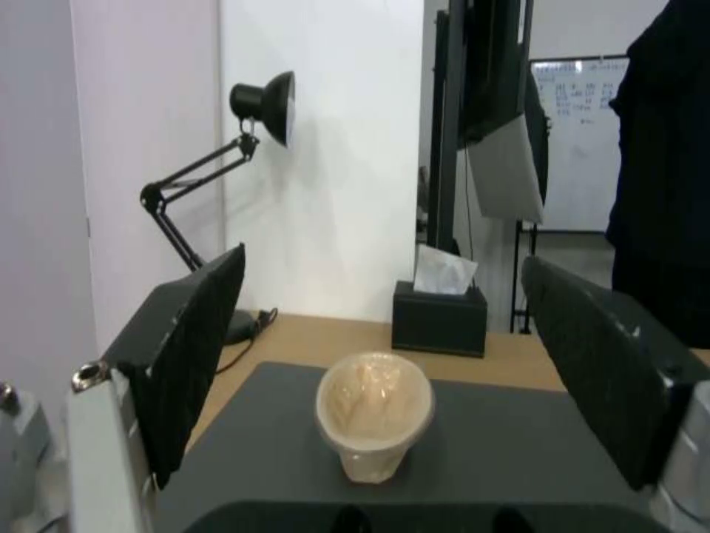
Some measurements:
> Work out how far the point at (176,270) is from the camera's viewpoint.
Approximately 102.1 centimetres.
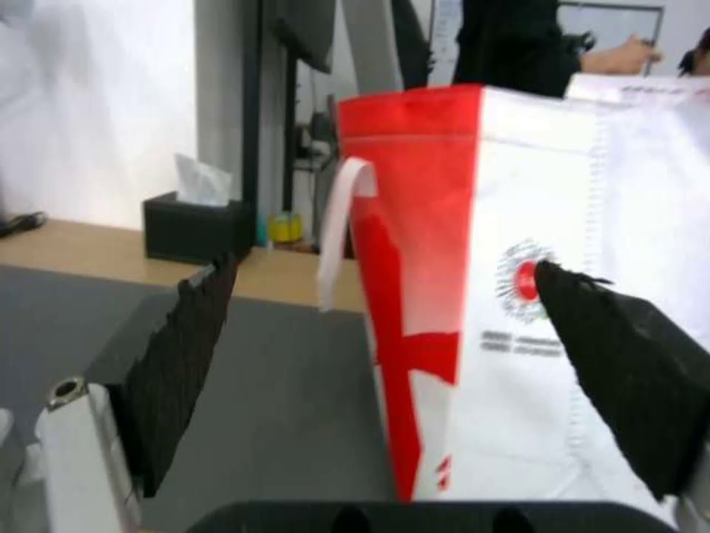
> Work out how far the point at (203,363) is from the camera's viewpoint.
Approximately 10.6 centimetres.
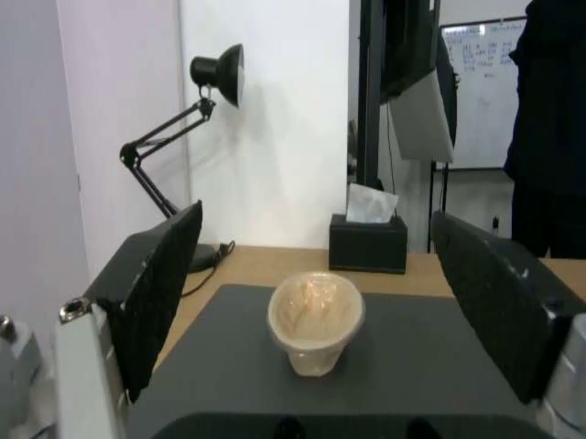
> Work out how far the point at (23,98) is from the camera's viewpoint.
Approximately 86.2 centimetres.
